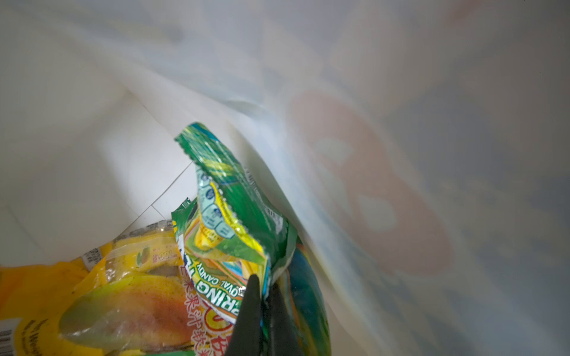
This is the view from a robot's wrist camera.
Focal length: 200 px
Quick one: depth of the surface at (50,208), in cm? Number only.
19.5
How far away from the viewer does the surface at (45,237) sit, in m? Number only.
0.185
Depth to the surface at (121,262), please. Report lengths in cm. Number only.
15.4
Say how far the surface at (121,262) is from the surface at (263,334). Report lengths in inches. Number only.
5.7
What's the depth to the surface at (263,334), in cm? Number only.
6.6
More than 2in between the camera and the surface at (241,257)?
Yes
